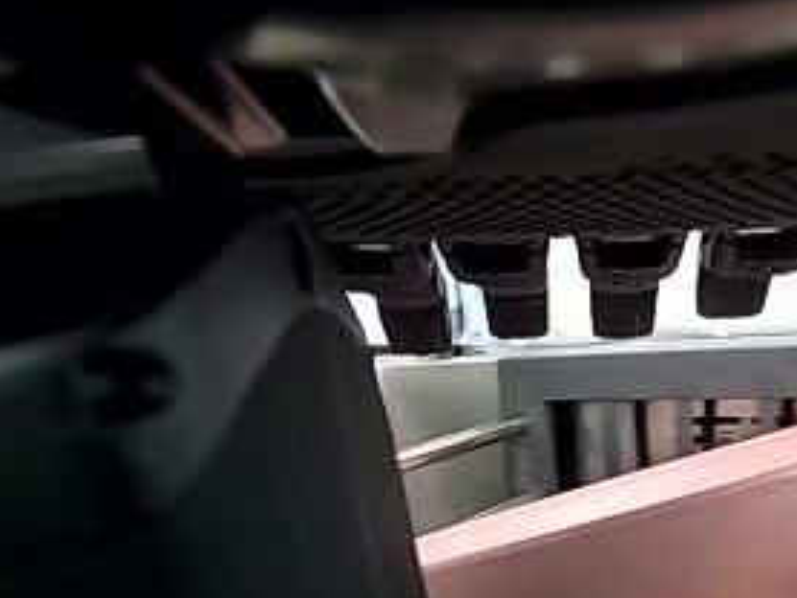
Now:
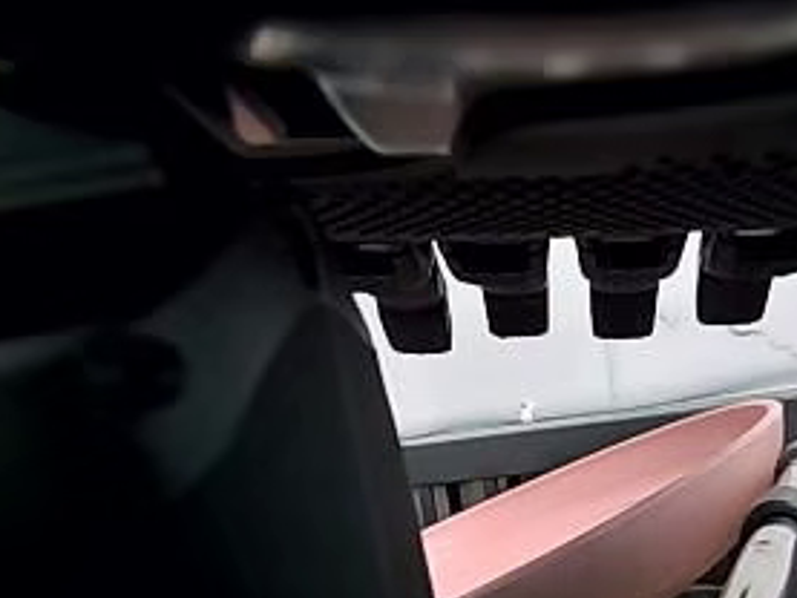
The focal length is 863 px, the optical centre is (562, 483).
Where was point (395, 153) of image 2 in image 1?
on the gripper
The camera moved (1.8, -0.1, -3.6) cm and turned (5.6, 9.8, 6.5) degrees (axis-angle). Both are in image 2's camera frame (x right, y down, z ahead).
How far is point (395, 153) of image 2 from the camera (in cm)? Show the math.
Match in image 1: it moves with the camera, so can't triangulate
Estimated depth ≈ 6.3 cm
